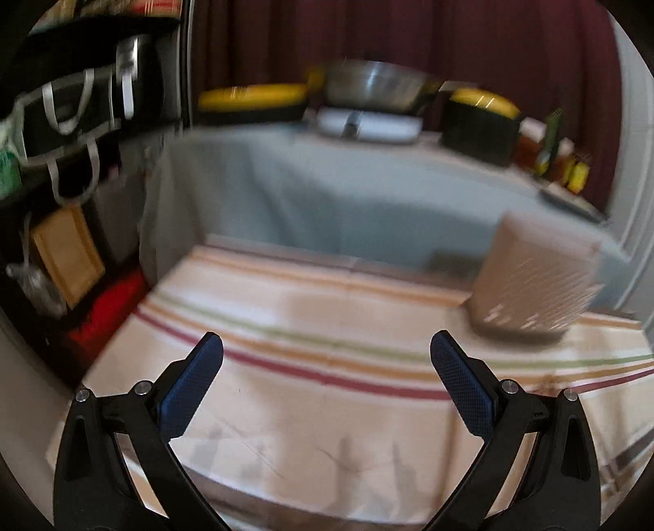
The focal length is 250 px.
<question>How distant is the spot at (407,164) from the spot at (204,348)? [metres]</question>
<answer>0.475m.</answer>
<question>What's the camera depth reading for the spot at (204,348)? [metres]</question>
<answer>0.092m.</answer>
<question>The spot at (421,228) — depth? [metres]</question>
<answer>0.437m.</answer>
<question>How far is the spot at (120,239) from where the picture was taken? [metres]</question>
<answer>0.527m.</answer>
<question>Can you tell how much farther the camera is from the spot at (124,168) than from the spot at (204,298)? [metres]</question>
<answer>0.247m.</answer>
